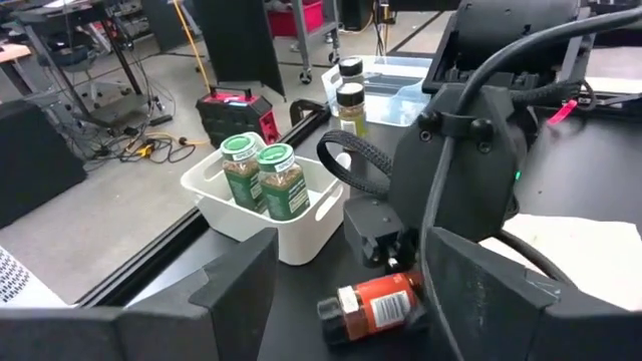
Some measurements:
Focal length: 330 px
(1) Determine whether the surface at 115,194 is positioned farther from the camera than the surface at 245,75. (yes/no)
Solution: no
(2) Determine whether the surface at 130,241 is positioned farther from the camera than the surface at 280,256. (yes/no)
Solution: yes
(3) Determine whether the spice jar seen at 376,307 is positioned farther from the camera than the surface at 218,27. (yes/no)
Solution: no
(4) Determine whether the surface at 417,341 is positioned farther from the camera than the surface at 188,89. (yes/no)
Solution: no
(5) What's the as-the-crow-flies distance from the surface at 218,27 to the spice jar seen at 376,307?
Solution: ~3.2 m
